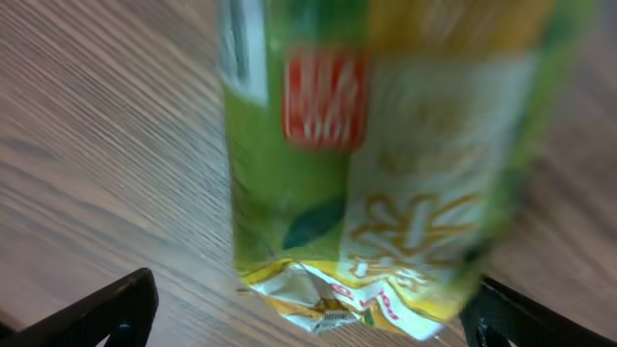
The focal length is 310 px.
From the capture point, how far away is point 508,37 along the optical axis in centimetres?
7.5

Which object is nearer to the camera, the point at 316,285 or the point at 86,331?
the point at 86,331

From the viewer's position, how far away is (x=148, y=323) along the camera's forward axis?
92 mm

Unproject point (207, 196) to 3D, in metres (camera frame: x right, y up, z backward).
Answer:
(-0.040, -0.010, -0.127)

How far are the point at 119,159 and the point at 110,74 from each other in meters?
0.036

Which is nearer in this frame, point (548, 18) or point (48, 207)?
point (548, 18)

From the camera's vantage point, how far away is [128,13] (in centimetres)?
9.8

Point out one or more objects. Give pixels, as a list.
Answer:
- green-and-yellow packet (375,165)

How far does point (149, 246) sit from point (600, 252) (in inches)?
7.05

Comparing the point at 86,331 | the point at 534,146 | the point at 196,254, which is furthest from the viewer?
the point at 196,254

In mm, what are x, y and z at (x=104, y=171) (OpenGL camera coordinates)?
(-87, 0, -135)

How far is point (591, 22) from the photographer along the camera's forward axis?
2.88 inches

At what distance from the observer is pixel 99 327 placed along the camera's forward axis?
0.234 feet

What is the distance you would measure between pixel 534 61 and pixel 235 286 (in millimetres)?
144

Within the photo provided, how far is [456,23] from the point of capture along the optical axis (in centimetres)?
7.2

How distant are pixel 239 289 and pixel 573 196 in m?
0.137

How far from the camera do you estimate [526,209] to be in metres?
0.099

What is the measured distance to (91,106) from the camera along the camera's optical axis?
0.119m
